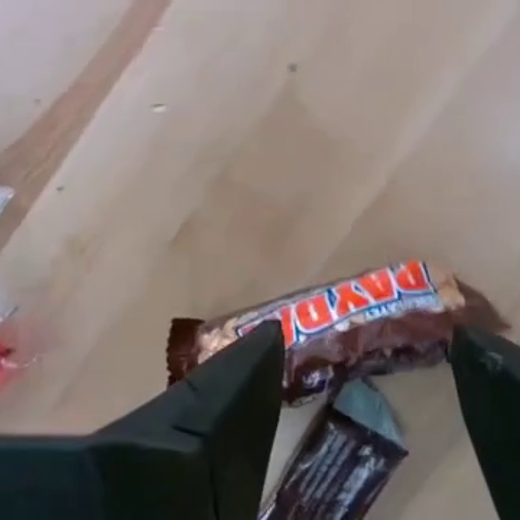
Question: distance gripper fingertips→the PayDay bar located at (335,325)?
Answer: About 0.021 m straight-line.

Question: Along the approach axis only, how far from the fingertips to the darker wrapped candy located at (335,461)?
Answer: The darker wrapped candy located at (335,461): 0.022 m.

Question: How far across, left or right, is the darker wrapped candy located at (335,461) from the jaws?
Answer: About 0.009 m to the left, I think.

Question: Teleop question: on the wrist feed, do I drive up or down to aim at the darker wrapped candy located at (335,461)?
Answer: Camera frame says down.

